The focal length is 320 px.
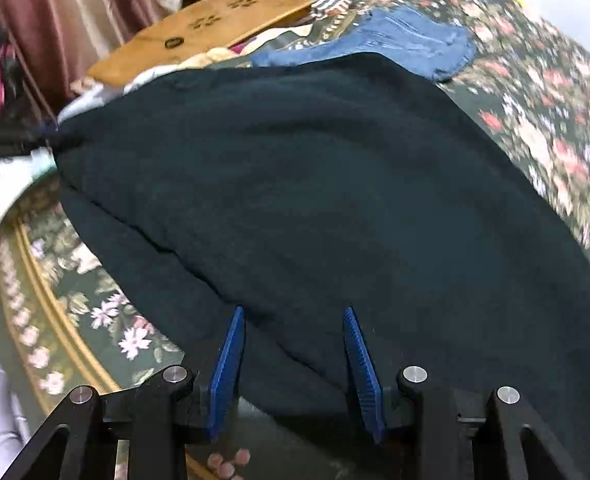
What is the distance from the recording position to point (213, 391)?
0.236ft

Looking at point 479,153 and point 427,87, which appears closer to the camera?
point 479,153

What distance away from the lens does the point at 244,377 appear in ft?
0.366

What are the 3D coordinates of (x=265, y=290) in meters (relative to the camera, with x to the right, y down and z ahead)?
(-0.012, 0.021, 0.131)

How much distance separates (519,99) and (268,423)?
0.397 meters

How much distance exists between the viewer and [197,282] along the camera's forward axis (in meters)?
0.141

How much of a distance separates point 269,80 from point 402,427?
0.847 ft

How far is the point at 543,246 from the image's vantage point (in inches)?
5.73

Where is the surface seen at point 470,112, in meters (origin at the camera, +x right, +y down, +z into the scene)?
(0.158, -0.114, 0.240)

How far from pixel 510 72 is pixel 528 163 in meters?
0.208

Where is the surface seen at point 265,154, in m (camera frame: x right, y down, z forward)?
(-0.016, -0.048, 0.175)

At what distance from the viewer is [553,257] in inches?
5.60

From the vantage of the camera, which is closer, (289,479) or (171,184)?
(289,479)

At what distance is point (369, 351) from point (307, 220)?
0.075 m

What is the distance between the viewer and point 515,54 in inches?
15.75

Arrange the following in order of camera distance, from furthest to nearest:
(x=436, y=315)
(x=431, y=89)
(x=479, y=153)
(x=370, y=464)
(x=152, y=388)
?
(x=431, y=89) > (x=479, y=153) > (x=436, y=315) > (x=370, y=464) > (x=152, y=388)

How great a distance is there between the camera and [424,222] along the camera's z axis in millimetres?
151

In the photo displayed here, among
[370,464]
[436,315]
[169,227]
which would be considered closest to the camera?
[370,464]

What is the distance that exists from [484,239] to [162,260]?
0.551 feet

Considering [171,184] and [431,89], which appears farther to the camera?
[431,89]

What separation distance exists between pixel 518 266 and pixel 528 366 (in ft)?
0.192

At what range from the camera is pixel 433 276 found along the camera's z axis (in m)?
0.135

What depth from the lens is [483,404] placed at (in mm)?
66
